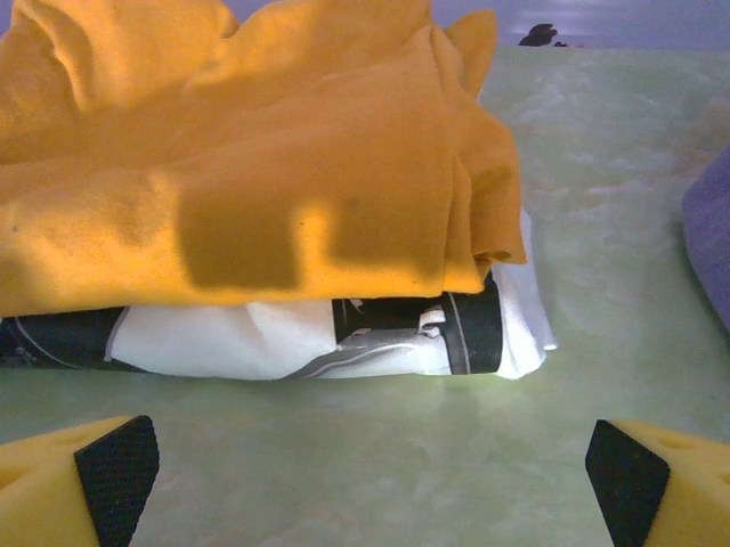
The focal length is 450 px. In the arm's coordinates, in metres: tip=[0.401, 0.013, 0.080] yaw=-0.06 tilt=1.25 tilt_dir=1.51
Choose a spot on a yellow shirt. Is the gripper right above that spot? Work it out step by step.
Yellow shirt: at (262, 171)
Spot straight below the gripper: (369, 503)
Error right in the picture: about -0.033 m
Error up in the picture: about 0.071 m
Picture right, in the arm's axes = (cos(yaw), sin(yaw)) = (cos(-0.06), sin(-0.06)) = (0.998, -0.060)
Picture up, in the arm's axes = (-sin(yaw), cos(yaw)) = (0.060, 0.998)
Move = error right * picture right + error up * picture up = -0.033 * (0.998, -0.060) + 0.071 * (0.060, 0.998) = (-0.029, 0.073) m
New position = tip + move = (0.401, 0.013) + (-0.029, 0.073) = (0.372, 0.086) m
Length of the move = sqrt((-0.029)^2 + 0.073^2) = 0.079 m
Lined up (within 0.02 m)? 0.079 >= 0.02, so no
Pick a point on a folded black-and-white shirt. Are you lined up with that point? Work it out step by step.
Folded black-and-white shirt: at (285, 337)
Spot straight below the gripper: (369, 503)
Error right in the picture: about -0.030 m
Error up in the picture: about 0.046 m
Picture right, in the arm's axes = (cos(yaw), sin(yaw)) = (cos(-0.06), sin(-0.06)) = (0.998, -0.060)
Picture up, in the arm's axes = (-sin(yaw), cos(yaw)) = (0.060, 0.998)
Move = error right * picture right + error up * picture up = -0.030 * (0.998, -0.060) + 0.046 * (0.060, 0.998) = (-0.027, 0.048) m
New position = tip + move = (0.401, 0.013) + (-0.027, 0.048) = (0.374, 0.061) m
Length of the move = sqrt((-0.027)^2 + 0.048^2) = 0.055 m
Lined up (within 0.02 m)? 0.055 >= 0.02, so no
